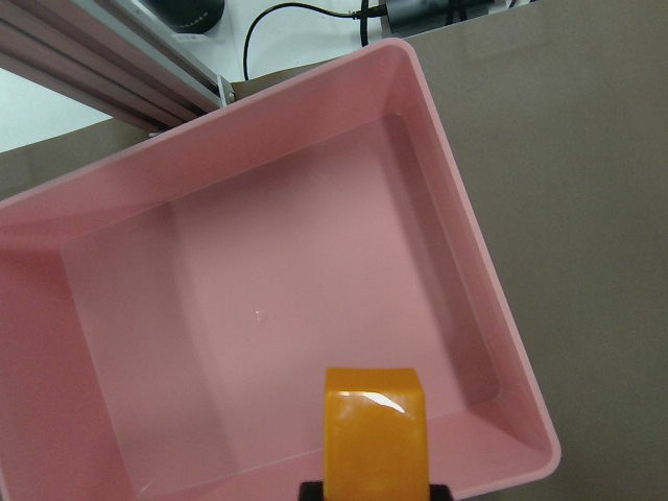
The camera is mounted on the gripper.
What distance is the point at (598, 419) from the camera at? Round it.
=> 33 cm.
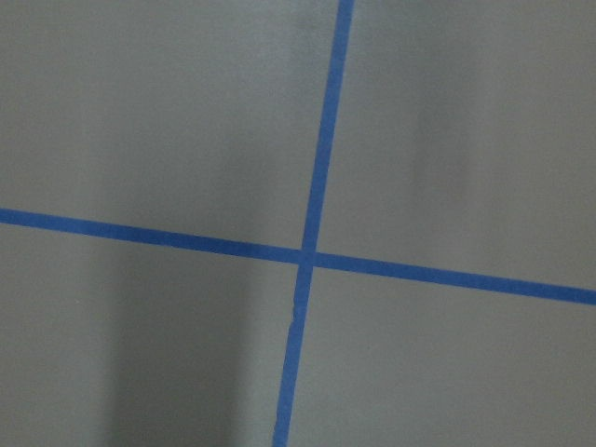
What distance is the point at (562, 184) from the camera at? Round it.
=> 29 cm.
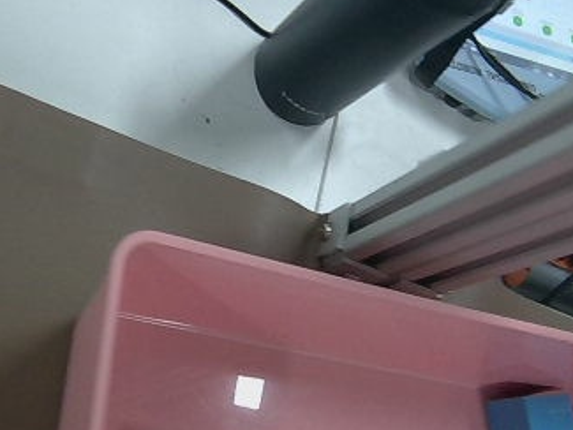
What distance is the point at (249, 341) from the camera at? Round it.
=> 40 cm.
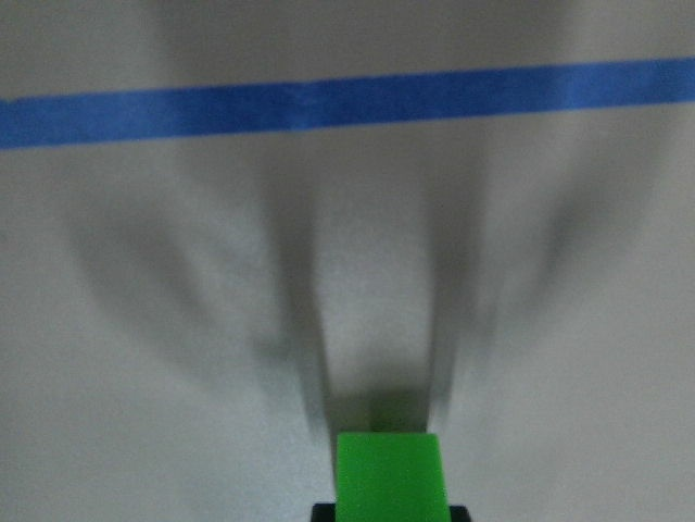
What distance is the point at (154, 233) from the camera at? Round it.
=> 12 cm.
